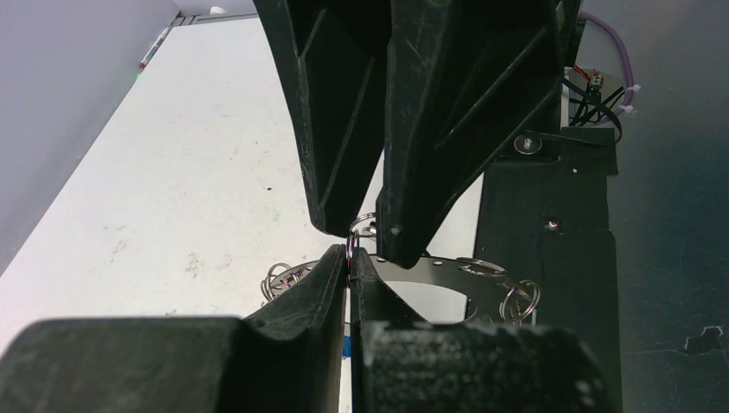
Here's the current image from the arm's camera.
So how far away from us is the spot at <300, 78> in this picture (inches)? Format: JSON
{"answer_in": 4.4}
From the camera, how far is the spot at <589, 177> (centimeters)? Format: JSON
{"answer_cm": 40.5}
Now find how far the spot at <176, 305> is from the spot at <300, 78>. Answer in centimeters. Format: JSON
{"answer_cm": 44.9}
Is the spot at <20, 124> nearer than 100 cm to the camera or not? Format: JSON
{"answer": true}
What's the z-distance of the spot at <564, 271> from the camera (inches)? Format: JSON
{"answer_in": 14.3}
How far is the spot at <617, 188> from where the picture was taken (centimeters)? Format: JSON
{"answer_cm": 39.3}
